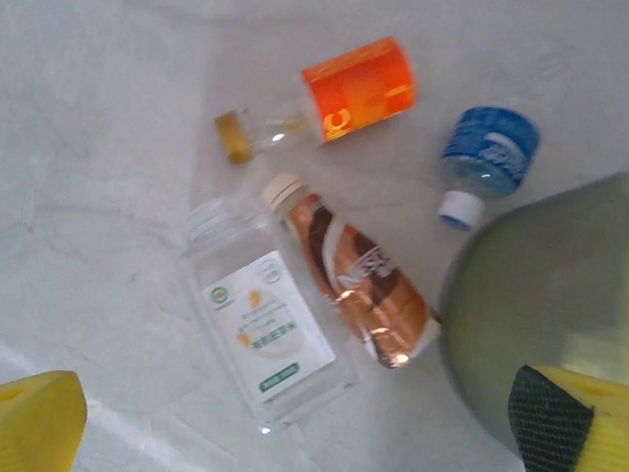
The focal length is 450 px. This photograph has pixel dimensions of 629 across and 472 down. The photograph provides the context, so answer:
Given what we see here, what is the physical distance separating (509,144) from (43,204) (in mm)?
359

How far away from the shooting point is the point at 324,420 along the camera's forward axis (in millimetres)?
359

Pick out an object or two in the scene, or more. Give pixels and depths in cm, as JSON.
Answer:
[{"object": "white-and-green label", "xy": [267, 330], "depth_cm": 31.0}, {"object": "large round grey-green bin", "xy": [547, 279], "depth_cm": 24.5}, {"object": "white cap", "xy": [461, 208], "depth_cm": 34.4}]

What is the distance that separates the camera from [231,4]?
1.236ft

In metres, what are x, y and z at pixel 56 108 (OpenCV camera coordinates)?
(-0.210, -0.104, 0.349)

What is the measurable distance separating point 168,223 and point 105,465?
189 millimetres

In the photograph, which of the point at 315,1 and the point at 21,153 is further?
the point at 315,1

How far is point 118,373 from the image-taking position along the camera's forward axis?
33.9 cm

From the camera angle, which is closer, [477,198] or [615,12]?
[477,198]

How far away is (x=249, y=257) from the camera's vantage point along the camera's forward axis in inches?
12.76

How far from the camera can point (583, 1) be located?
0.425m

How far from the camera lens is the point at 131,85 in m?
0.359

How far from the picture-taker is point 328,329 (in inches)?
14.45

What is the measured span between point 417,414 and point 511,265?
0.155m

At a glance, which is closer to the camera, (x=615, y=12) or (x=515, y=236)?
(x=515, y=236)

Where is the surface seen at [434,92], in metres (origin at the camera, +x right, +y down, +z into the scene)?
(0.105, -0.127, 0.396)

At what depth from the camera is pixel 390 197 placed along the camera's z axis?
382mm

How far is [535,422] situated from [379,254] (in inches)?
9.37
